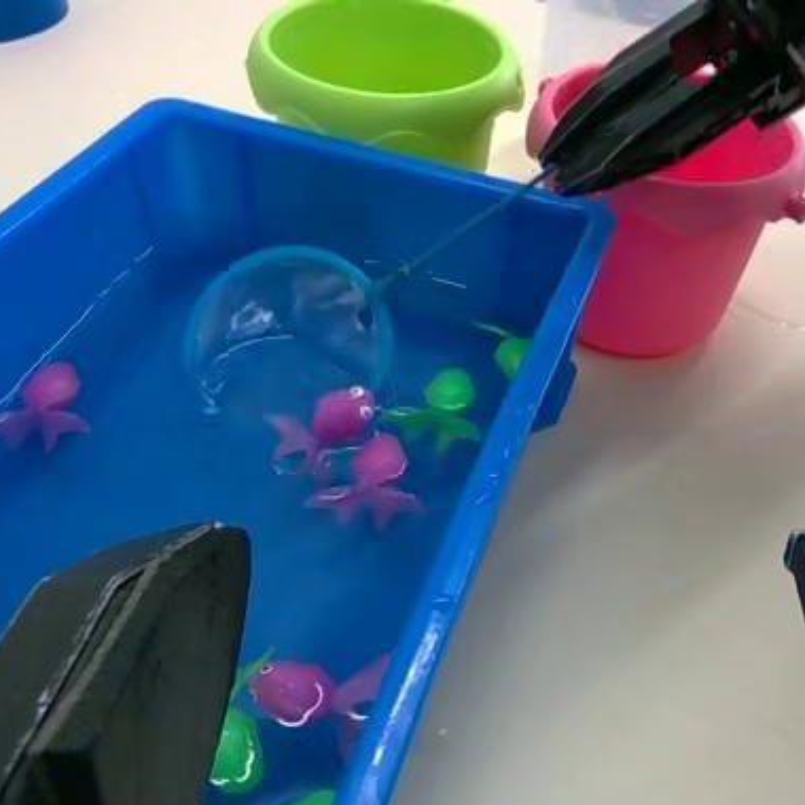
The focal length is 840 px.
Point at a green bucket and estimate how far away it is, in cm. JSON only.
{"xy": [403, 75], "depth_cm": 40.7}
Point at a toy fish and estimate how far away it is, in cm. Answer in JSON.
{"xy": [49, 390], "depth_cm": 29.6}
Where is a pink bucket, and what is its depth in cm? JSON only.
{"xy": [695, 217], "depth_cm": 31.0}
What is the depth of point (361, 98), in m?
0.329
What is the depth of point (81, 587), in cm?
7.1
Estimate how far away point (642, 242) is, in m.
0.327
